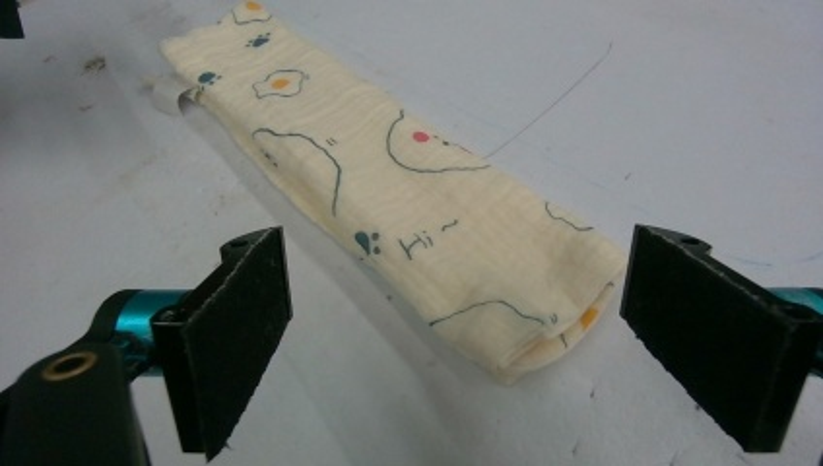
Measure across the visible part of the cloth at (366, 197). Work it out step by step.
Real size ≈ 6.7 cm
Edge pixels: (336, 240), (422, 122)
Size in pixels = √((422 − 336)² + (240 − 122)²) = 146 px
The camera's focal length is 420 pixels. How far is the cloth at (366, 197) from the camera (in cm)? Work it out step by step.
Distance = focal length × real size / size in pixels = 420 × 6.7 / 146 = 19.3 cm
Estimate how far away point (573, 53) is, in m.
0.240
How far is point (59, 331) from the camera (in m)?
0.190
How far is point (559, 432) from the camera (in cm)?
13.8
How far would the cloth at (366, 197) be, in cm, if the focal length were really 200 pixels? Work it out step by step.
Distance = focal length × real size / size in pixels = 200 × 6.7 / 146 = 9.2 cm
